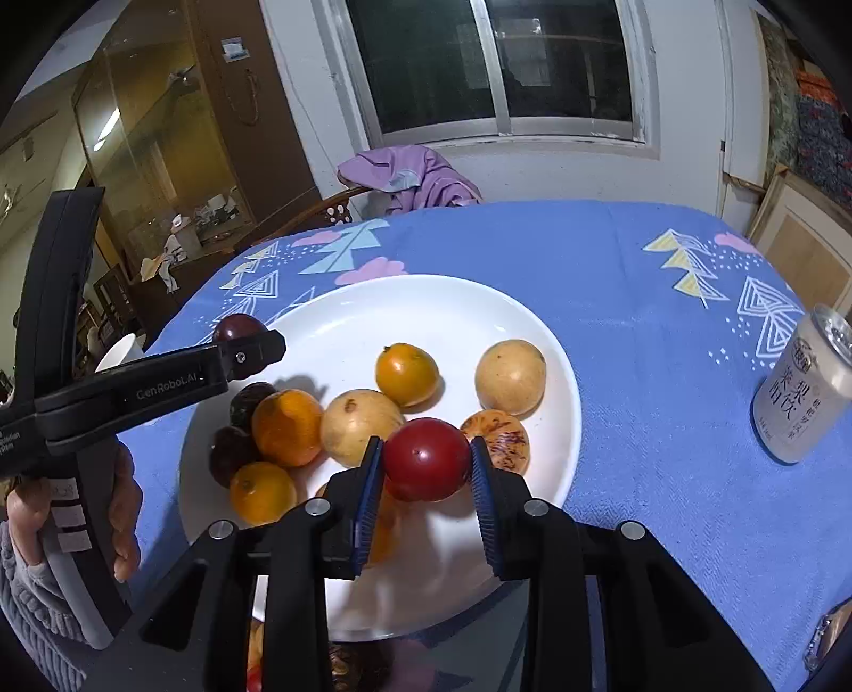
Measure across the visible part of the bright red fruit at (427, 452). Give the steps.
Actual span ~ 3.0 cm
Endpoints: (427, 417), (427, 502)
Apparent span = 502 - 417 = 85 px
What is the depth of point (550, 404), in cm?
16.3
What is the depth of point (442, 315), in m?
0.246
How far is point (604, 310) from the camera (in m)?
0.236
